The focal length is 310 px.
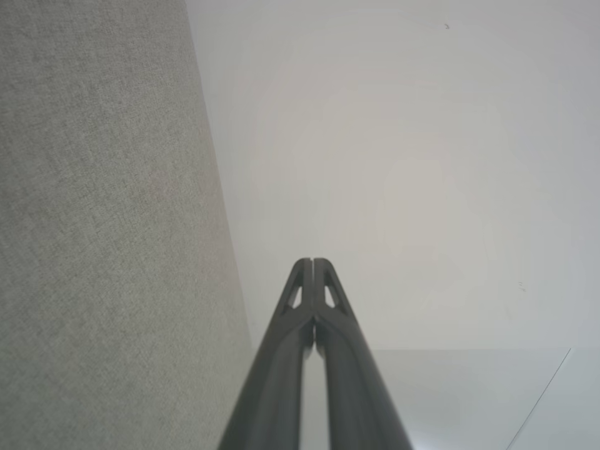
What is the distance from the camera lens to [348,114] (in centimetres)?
50.8

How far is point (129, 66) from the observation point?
0.216 m

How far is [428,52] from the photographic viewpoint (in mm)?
443

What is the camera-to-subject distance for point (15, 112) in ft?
0.452

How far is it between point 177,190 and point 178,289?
8.9 cm

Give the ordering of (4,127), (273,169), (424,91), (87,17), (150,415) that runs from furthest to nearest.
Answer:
1. (273,169)
2. (424,91)
3. (150,415)
4. (87,17)
5. (4,127)

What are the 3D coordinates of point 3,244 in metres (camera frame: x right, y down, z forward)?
(-0.128, 0.009, 0.134)

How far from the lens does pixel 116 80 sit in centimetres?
20.3

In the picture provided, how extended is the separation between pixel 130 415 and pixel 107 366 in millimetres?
50

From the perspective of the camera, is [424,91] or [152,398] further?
[424,91]

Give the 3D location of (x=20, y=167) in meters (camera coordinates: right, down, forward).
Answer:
(-0.128, -0.026, 0.141)

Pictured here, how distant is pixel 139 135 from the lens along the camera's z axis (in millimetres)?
227

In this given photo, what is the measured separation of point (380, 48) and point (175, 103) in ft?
1.100

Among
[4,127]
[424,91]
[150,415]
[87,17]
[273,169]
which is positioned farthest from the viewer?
[273,169]

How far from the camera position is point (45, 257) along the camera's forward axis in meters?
0.153

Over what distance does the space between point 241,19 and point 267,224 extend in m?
0.378

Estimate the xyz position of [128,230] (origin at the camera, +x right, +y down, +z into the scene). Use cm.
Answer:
(-11.6, 0.4, 21.2)

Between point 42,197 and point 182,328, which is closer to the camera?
point 42,197

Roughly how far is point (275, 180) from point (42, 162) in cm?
46.2

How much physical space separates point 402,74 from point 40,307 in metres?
0.510

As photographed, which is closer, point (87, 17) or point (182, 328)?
point (87, 17)

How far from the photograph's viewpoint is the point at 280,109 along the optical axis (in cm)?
53.2

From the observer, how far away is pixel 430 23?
425 mm
